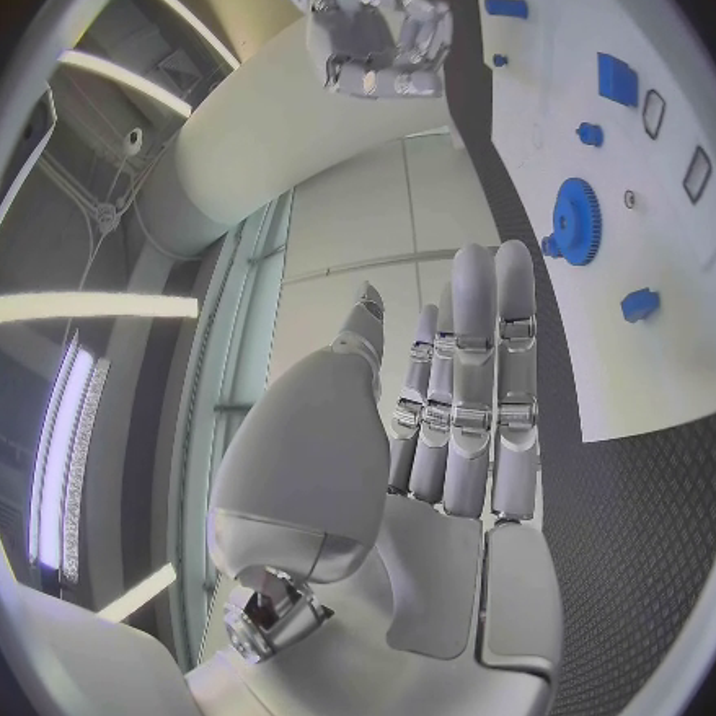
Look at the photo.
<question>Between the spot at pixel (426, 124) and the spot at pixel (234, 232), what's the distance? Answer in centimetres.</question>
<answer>182.0 cm or so.</answer>
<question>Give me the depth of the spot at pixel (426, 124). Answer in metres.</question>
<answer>It's roughly 1.049 m from the lens.</answer>
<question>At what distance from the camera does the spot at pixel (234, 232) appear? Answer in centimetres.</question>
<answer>Around 185.9 cm.</answer>
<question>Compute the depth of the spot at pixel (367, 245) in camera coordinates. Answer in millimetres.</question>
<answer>Approximately 1215 mm.</answer>
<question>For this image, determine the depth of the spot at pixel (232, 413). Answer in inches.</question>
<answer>The depth is 67.7 in.</answer>
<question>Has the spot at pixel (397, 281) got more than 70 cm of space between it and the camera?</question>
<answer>yes</answer>
